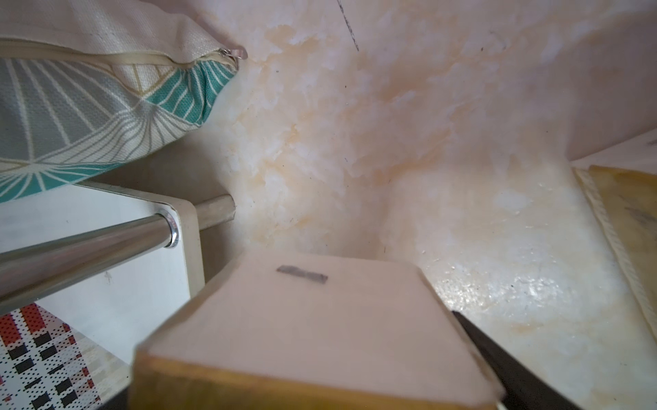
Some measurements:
1. Determine whether the pillow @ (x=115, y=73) is within 500 mm of the end-effector fingertips. Yes or no?
Yes
